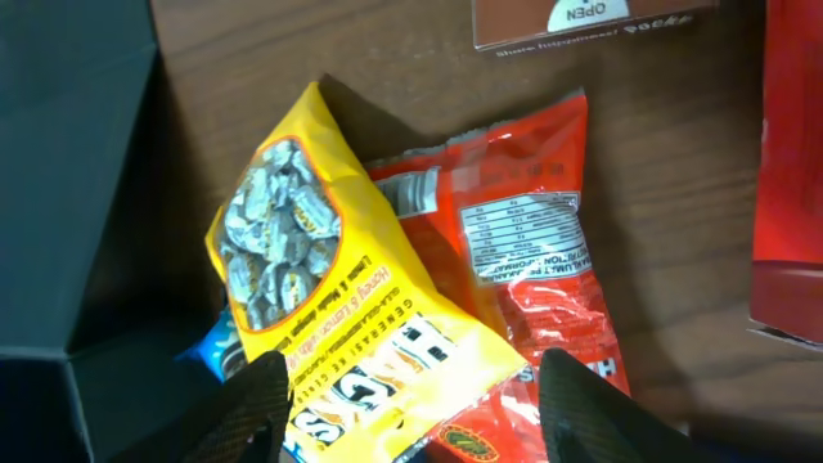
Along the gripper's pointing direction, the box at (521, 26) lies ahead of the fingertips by 9.4 cm.
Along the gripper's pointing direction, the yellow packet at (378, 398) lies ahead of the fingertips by 6.3 cm.
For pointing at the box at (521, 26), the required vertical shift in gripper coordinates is up.
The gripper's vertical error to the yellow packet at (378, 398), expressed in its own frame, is 7.1 cm down.
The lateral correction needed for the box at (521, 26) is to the right.
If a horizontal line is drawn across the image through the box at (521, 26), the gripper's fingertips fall below it.
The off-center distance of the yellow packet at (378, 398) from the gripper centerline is 1.3 cm left.
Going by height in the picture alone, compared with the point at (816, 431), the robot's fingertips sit higher.
